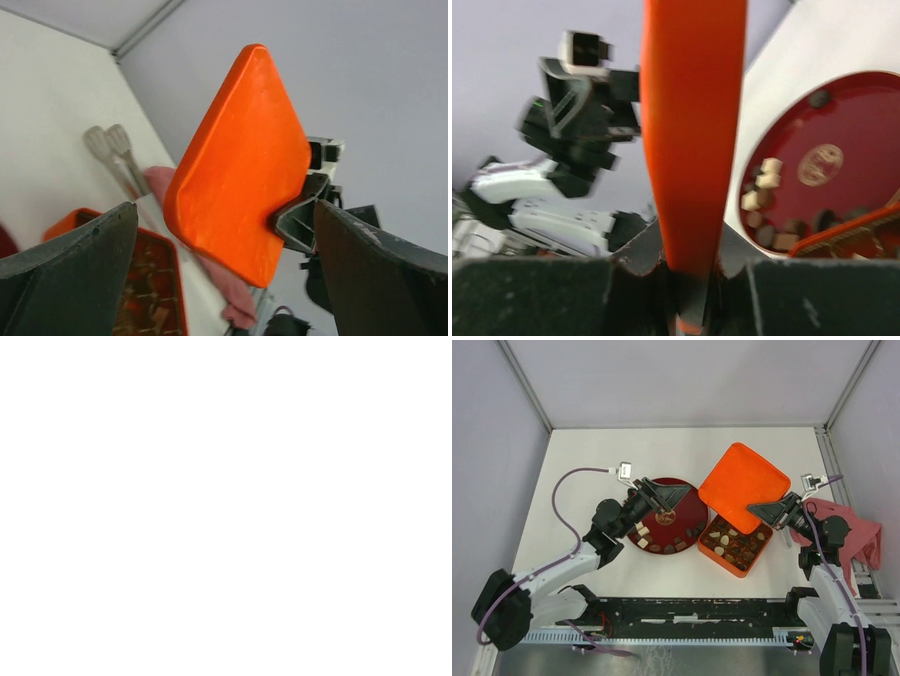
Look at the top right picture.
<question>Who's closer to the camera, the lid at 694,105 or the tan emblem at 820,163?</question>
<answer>It looks like the lid is nearer.</answer>
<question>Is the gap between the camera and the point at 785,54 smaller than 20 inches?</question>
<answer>no</answer>
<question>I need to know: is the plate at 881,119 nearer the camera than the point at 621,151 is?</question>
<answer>yes</answer>
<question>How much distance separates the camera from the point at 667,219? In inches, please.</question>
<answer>The depth is 2.6 inches.</answer>
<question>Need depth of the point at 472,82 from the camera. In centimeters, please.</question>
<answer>The point at 472,82 sits about 78.2 centimeters away.</answer>
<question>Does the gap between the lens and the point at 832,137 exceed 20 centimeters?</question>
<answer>yes</answer>
